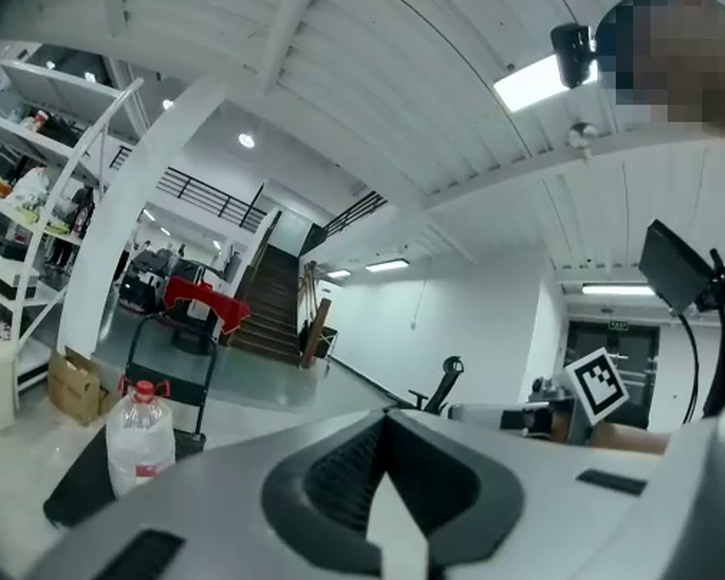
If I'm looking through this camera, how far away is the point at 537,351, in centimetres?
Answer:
202.3cm
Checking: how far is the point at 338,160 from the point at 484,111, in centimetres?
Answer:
132.1cm
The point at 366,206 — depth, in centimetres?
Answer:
442.7cm
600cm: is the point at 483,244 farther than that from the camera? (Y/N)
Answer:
N
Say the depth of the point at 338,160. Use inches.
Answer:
75.8in
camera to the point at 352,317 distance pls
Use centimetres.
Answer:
527.6cm
